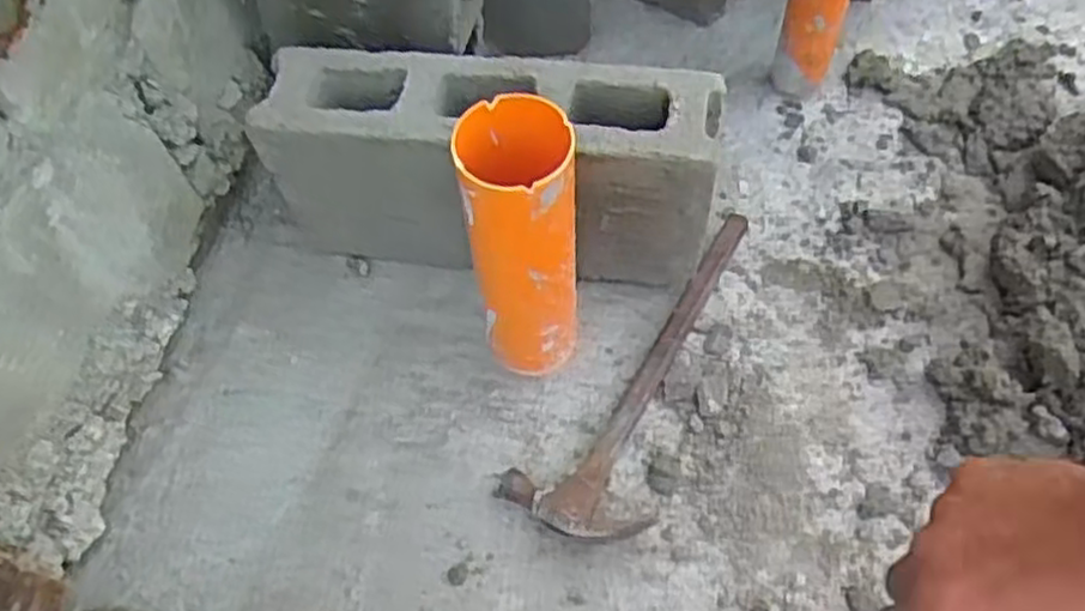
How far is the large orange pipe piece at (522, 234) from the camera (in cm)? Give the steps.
Edges: (513, 93), (514, 372)
Actual size: about 22.7 cm
Size in pixels = sqrt((514 - 513)^2 + (372 - 93)^2) = 279 px
Focal length: about 880 px
Depth = focal length * actual size / size in pixels = 880 * 22.7 / 279 = 71.6 cm
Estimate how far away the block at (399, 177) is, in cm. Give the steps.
Edges: (246, 132), (717, 171)
Actual size: about 43.3 cm
Size in pixels = sqrt((717 - 246)^2 + (171 - 132)^2) = 473 px
Depth = focal length * actual size / size in pixels = 880 * 43.3 / 473 = 80.6 cm
